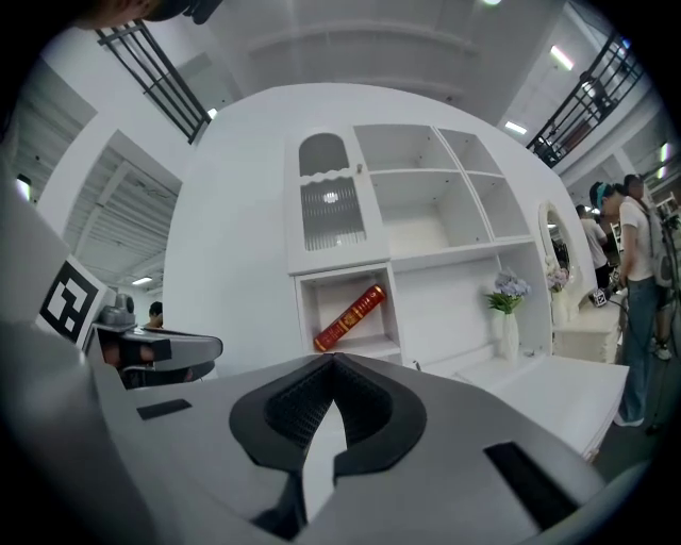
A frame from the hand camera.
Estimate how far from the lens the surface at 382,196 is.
about 25.3 in
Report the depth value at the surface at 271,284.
about 27.8 in
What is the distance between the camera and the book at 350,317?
about 18.7 in
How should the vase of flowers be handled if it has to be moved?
Gently, keeping it upright
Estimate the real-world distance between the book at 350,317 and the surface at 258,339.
about 19.0 in
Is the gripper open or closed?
The gripper looks closed, with its tips together.
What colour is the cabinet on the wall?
The cabinet is white.
